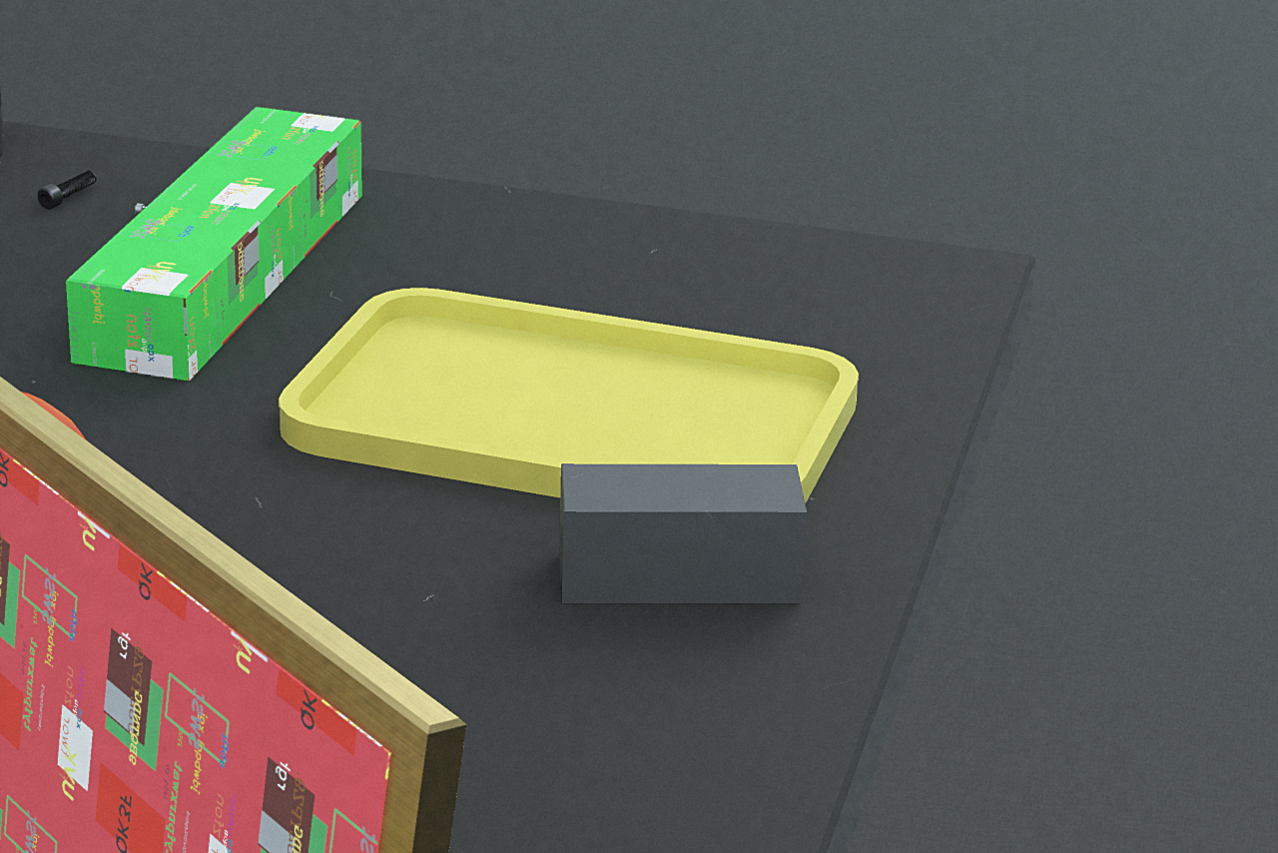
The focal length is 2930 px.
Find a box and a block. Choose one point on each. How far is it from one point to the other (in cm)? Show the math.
Box: pixel (214, 245), depth ≈ 108.7 cm
Block: pixel (681, 533), depth ≈ 92.2 cm
Gap in the image plane ≈ 19.8 cm
Depth gap = 108.7 - 92.2 = 16.5 cm
Total distance = √(gap in the image plane² + depth gap²) = √(19.8² + 16.5²) = 25.8 cm
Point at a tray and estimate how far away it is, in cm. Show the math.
Position in the image: (557, 394)
Edges: (308, 363), (835, 446)
Span in pixels = √((835 - 308)² + (446 - 363)²) = 533 px
True span ≈ 19.2 cm
Depth = focal length × true span / span in pixels = 2930 × 19.2 / 533 = 105.5 cm
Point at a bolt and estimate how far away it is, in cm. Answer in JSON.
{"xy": [64, 190], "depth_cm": 120.2}
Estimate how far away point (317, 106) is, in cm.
385.2
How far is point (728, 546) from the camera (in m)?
0.925
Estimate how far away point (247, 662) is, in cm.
52.3
